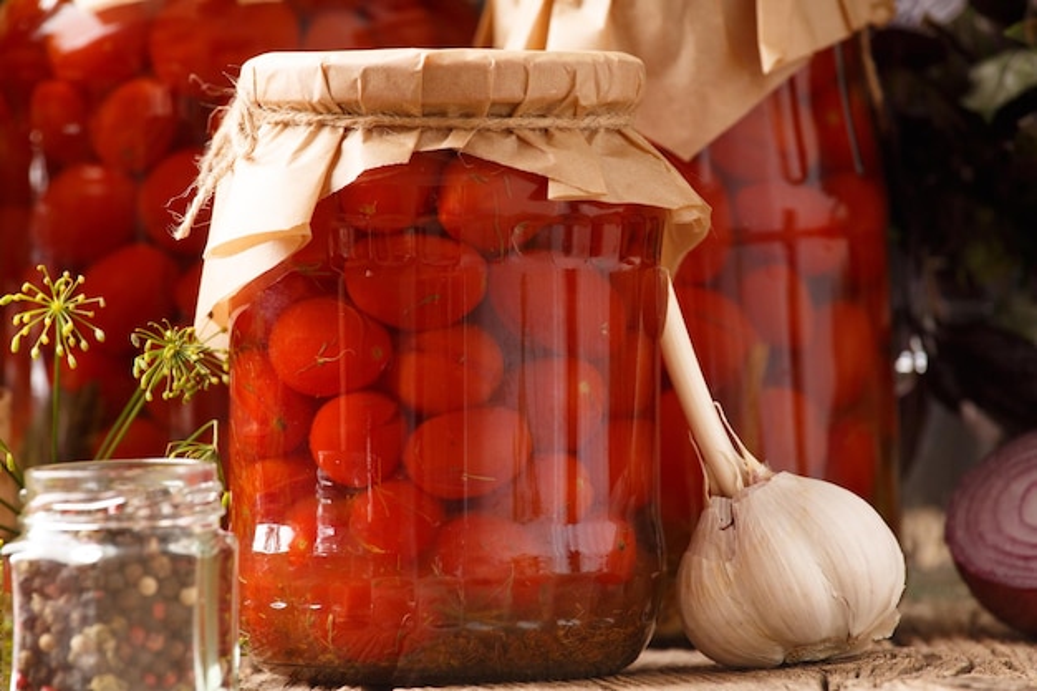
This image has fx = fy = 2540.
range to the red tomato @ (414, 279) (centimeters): 58.3
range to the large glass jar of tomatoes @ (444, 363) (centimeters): 58.2
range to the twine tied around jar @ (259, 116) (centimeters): 59.2
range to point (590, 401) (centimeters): 59.6
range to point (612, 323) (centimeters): 60.2
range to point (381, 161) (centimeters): 56.8
